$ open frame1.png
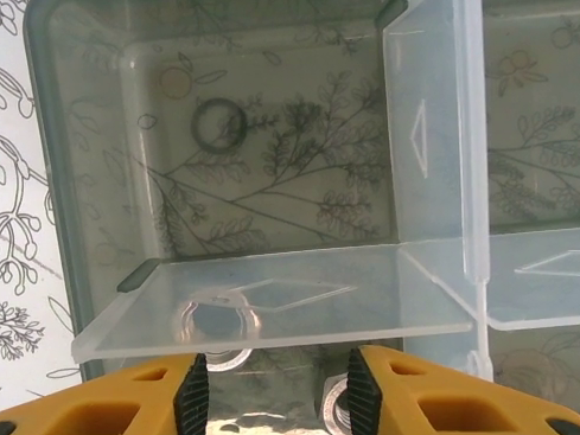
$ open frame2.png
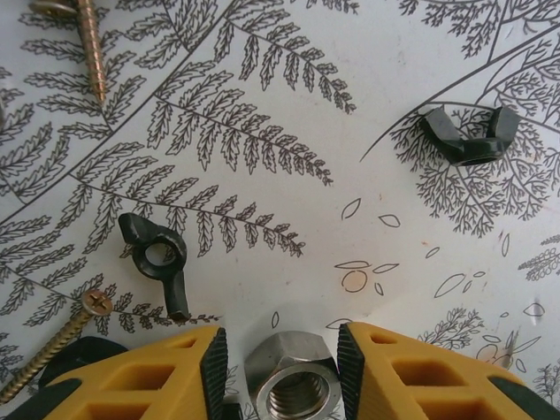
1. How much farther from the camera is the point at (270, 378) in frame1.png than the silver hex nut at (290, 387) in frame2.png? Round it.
5 cm
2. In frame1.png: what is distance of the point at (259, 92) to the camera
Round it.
13 cm
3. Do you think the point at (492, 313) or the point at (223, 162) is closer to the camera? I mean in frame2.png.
the point at (223, 162)
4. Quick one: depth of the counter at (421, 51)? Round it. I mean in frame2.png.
8 cm
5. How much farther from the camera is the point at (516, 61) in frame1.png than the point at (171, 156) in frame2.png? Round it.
5 cm
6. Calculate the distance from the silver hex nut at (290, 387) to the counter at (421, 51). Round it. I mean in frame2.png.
9 cm
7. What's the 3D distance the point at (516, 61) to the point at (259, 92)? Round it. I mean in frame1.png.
7 cm
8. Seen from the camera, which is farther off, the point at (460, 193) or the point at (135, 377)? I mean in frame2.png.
the point at (460, 193)
